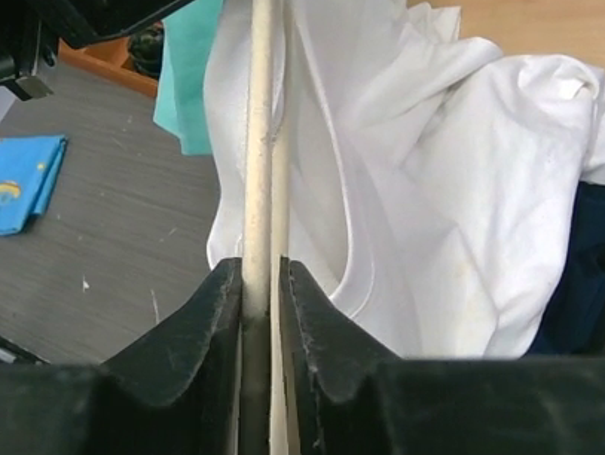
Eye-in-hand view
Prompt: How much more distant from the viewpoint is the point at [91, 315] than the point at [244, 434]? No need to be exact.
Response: around 584 mm

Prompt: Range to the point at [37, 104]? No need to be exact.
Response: around 885 mm

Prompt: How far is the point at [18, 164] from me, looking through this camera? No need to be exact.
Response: around 816 mm

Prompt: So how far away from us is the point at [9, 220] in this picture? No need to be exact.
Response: around 775 mm

